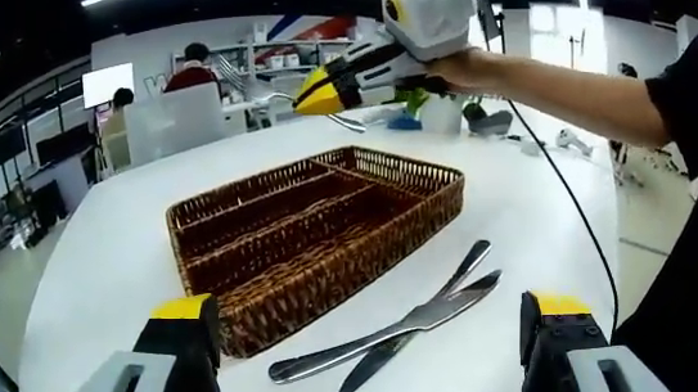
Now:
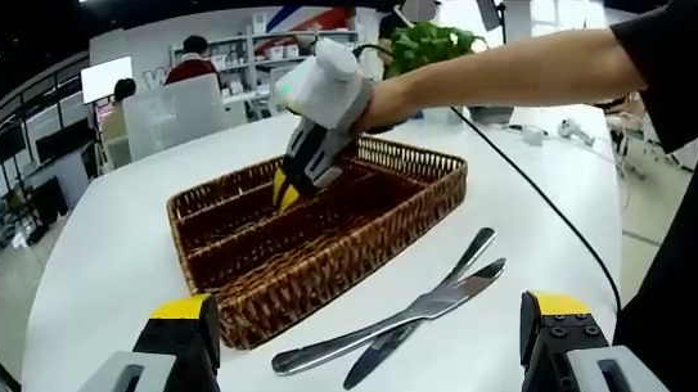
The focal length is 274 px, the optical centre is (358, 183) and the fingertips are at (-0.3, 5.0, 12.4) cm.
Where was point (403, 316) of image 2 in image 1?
[398, 327]
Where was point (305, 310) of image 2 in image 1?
[301, 320]
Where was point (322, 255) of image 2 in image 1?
[318, 266]
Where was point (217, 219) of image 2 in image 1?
[216, 229]
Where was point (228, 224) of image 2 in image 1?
[226, 234]
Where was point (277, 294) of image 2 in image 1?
[273, 305]
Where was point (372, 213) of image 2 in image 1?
[368, 226]
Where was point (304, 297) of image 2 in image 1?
[300, 308]
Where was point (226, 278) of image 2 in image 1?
[224, 287]
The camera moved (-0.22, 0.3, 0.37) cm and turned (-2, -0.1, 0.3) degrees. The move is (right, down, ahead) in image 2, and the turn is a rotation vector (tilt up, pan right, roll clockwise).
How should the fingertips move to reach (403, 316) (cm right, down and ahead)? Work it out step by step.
Same point in image 1: (398, 327)
Lens distortion: too large to triangulate
Depth ≈ 20.0 cm
Right of the camera ≈ 3.6 cm
Down from the camera ≈ 10.8 cm
From the fingertips = (right, down, depth) - fingertips = (3.6, 10.8, 20.0) - (-0.3, 5.0, 12.4) = (3.9, 5.8, 7.6) cm
Between the fingers? no
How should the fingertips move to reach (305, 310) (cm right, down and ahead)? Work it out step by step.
Same point in image 1: (301, 320)
Lens distortion: too large to triangulate
Depth ≈ 20.2 cm
Right of the camera ≈ -4.3 cm
Down from the camera ≈ 10.3 cm
From the fingertips = (right, down, depth) - fingertips = (-4.3, 10.3, 20.2) - (-0.3, 5.0, 12.4) = (-4.0, 5.3, 7.8) cm
Between the fingers? no
